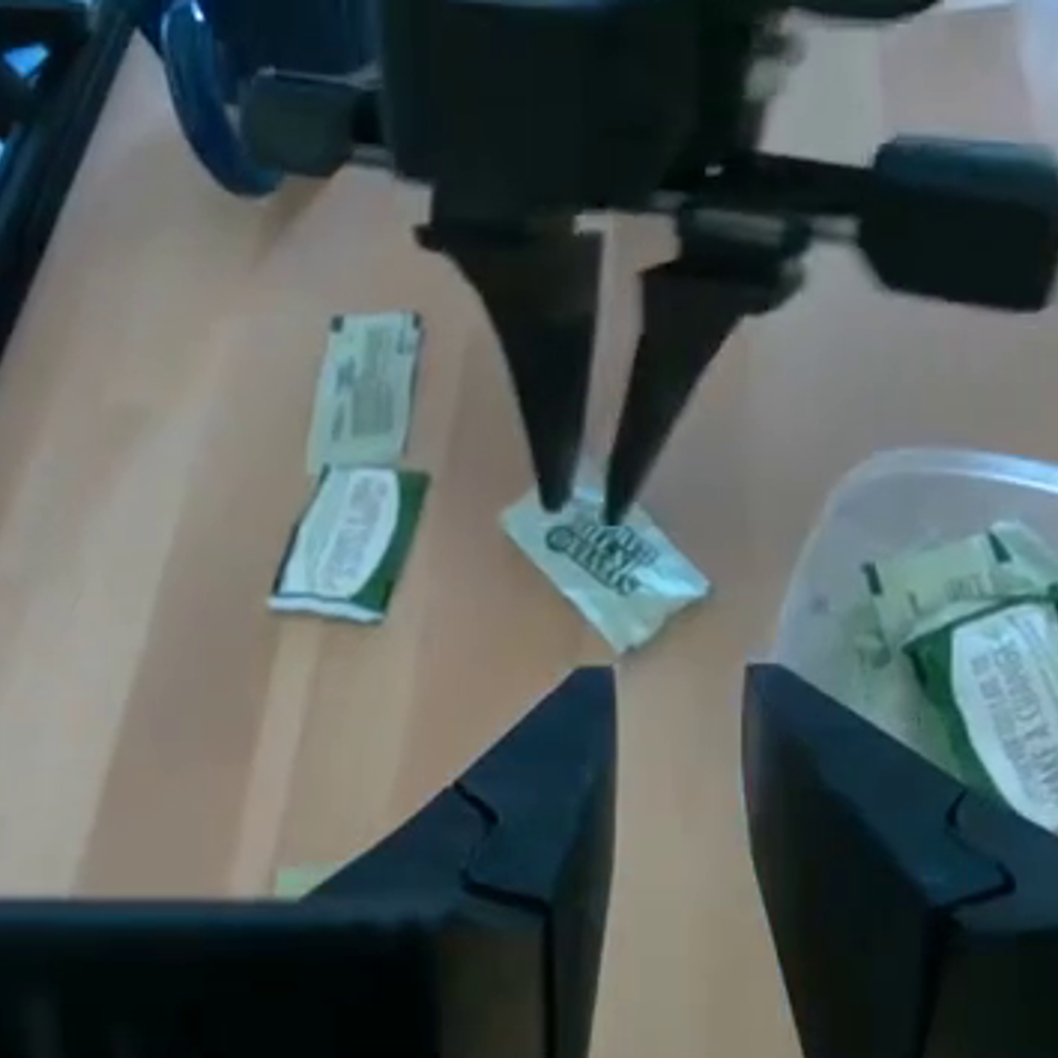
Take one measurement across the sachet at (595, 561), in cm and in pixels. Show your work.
Physical size ≈ 3.5 cm
Endpoints: (560, 594), (648, 512)
Apparent size = √((648 - 560)² + (594 - 512)²) = 120 px
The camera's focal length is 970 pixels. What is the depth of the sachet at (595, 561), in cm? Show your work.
Distance from the camera = focal length · physical size / apparent size = 970 · 3.5 / 120 = 28.3 cm
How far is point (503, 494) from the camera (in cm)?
30.0
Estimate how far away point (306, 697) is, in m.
0.282
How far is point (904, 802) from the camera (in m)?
0.072
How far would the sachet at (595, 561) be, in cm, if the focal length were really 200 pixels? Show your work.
Distance from the camera = focal length · physical size / apparent size = 200 · 3.5 / 120 = 5.8 cm
